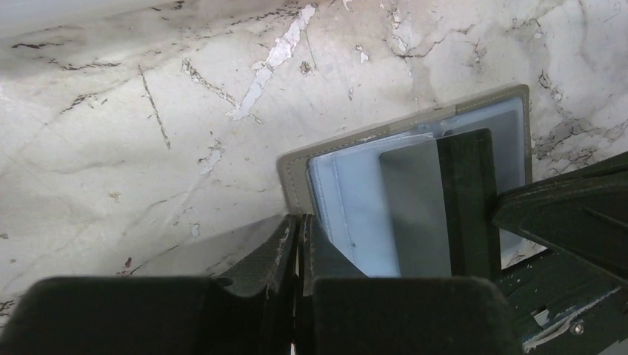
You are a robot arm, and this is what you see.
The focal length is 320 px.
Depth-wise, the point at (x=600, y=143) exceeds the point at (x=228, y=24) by 0.114 m.
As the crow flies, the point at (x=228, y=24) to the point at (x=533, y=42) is 0.184 m.
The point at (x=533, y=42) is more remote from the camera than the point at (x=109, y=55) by 0.082 m.
